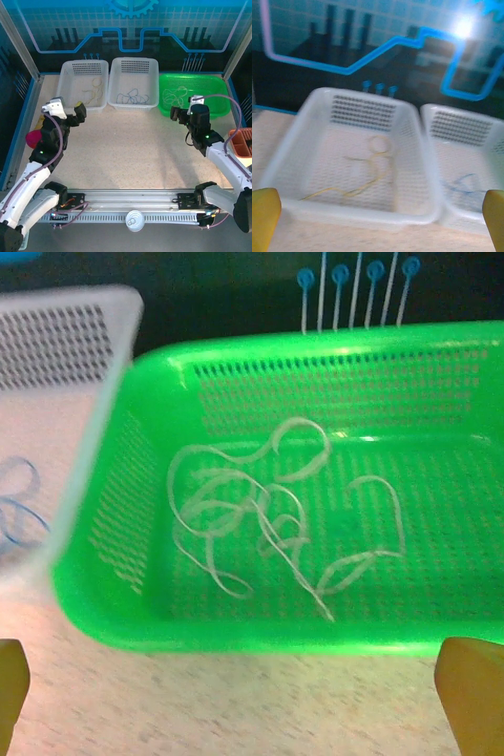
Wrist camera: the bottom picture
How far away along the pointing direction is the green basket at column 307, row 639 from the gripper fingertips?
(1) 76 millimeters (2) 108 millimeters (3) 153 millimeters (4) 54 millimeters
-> 1
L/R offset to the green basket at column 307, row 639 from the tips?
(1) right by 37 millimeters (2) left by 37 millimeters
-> 1
